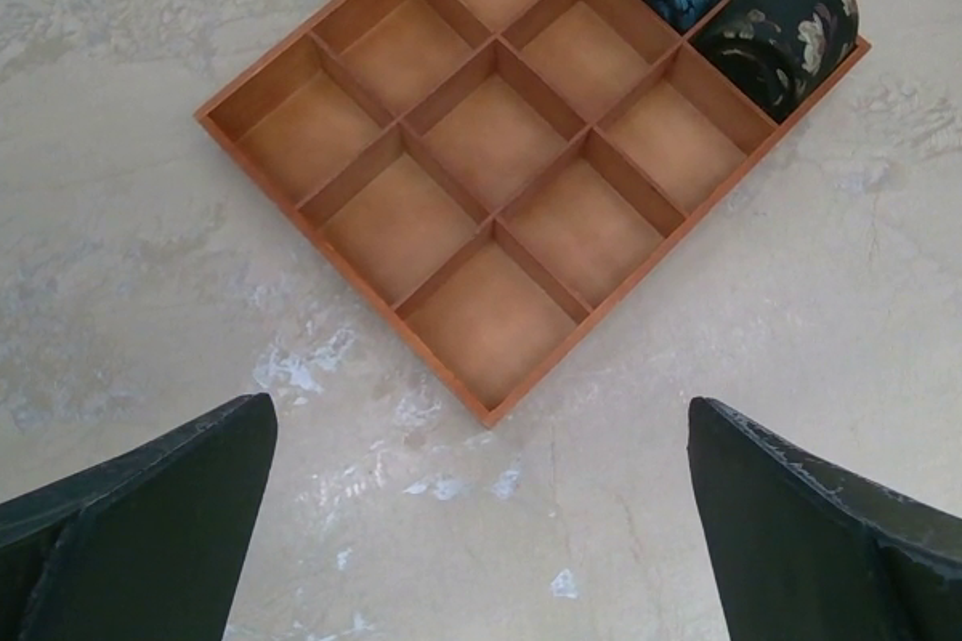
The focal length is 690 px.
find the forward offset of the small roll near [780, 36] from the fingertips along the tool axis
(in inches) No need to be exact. ~12 inches
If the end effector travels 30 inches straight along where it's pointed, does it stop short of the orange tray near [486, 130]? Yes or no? no
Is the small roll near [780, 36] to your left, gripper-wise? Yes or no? no
